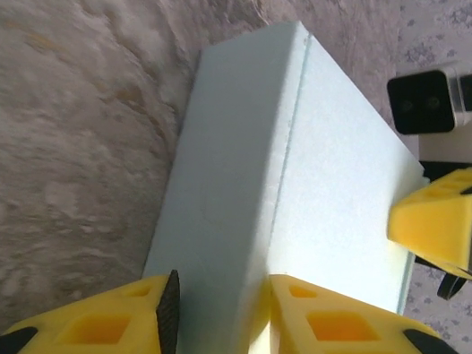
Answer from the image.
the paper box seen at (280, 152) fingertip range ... 4.1 cm
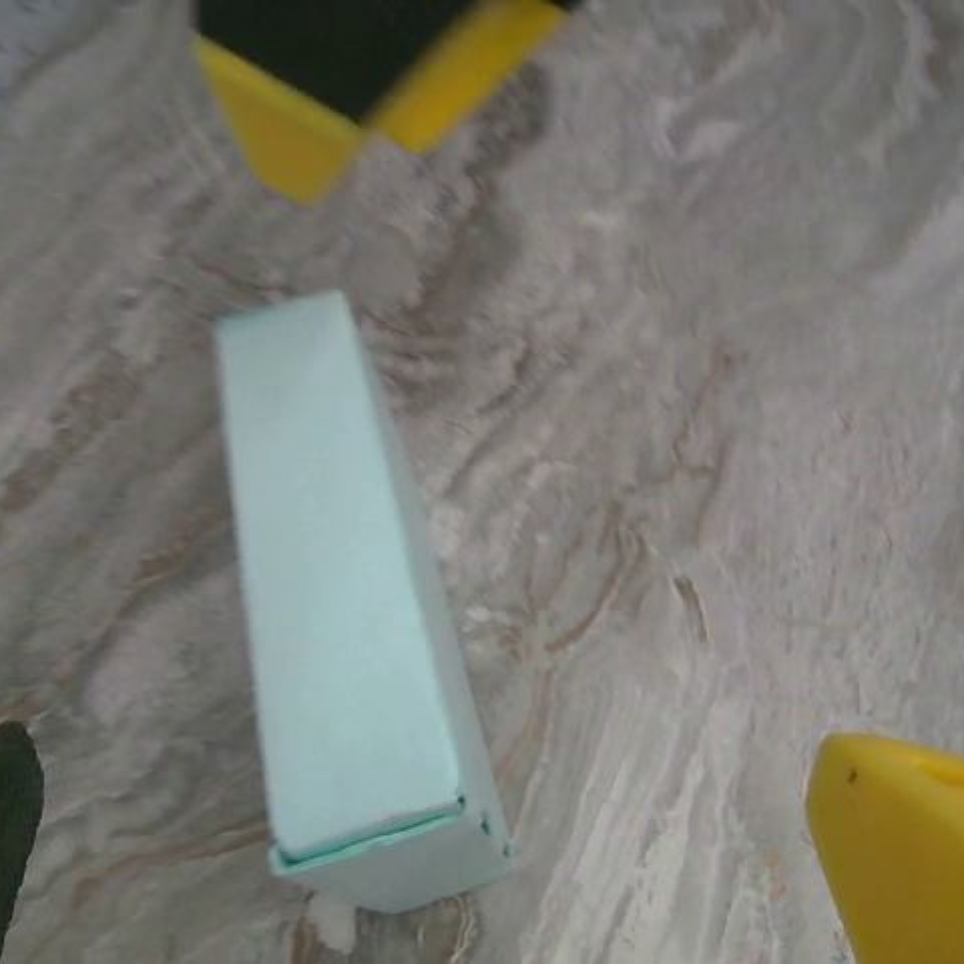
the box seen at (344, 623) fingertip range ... 8.8 cm
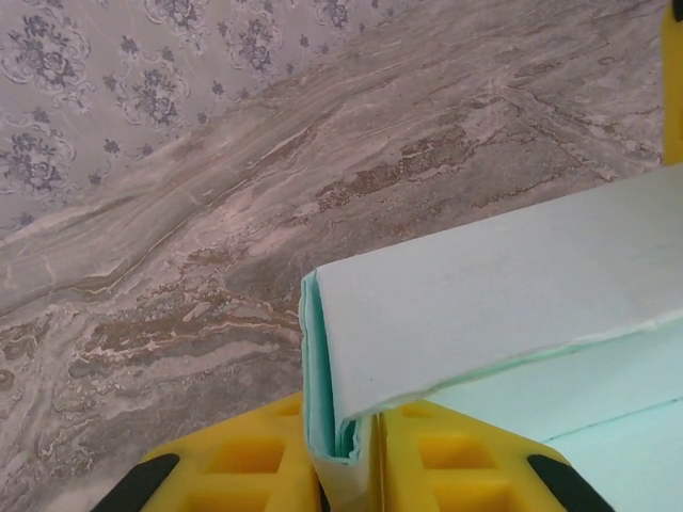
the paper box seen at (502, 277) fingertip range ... 4.5 cm
